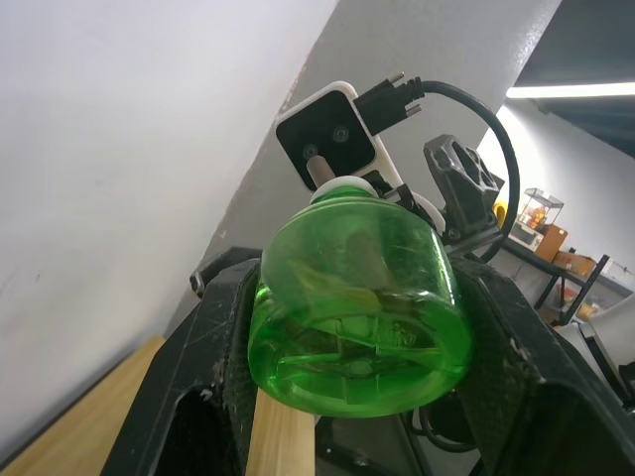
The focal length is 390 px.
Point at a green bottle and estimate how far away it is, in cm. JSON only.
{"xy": [364, 260], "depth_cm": 7.3}
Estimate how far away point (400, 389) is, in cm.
7.8
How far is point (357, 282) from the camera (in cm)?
6.9
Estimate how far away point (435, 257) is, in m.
0.079
